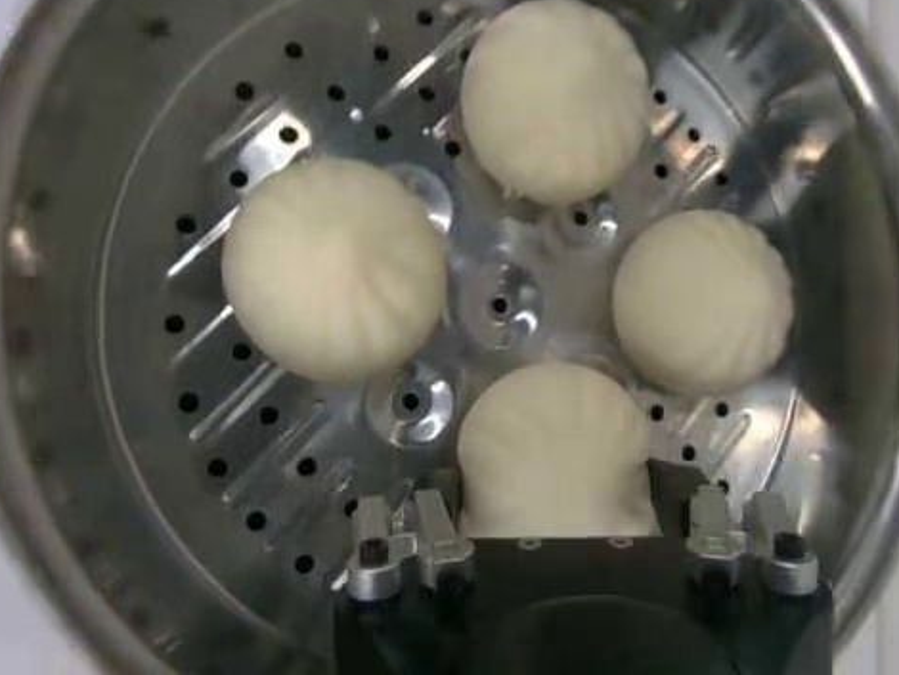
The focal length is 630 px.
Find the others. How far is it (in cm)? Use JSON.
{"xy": [333, 268], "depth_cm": 19.3}
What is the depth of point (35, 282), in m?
0.173
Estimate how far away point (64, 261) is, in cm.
18.9
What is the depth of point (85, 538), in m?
0.163
